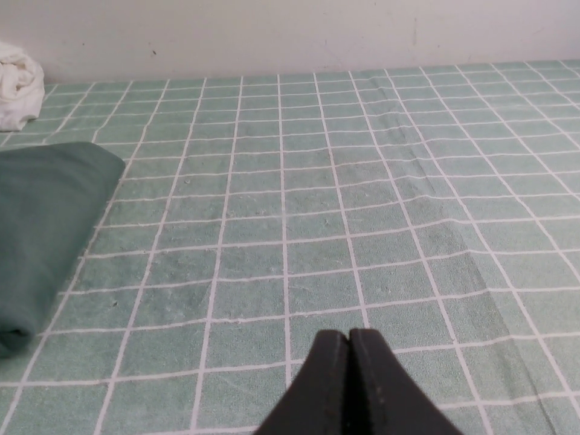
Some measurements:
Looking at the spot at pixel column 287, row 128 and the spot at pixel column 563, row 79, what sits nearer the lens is the spot at pixel column 287, row 128.
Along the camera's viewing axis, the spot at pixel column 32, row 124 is 64.1 centimeters out.
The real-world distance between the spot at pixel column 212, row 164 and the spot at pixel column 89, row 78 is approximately 33.6 centimeters.
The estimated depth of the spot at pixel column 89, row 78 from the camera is 77.1 centimeters.
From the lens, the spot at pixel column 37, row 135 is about 61.3 centimeters away.
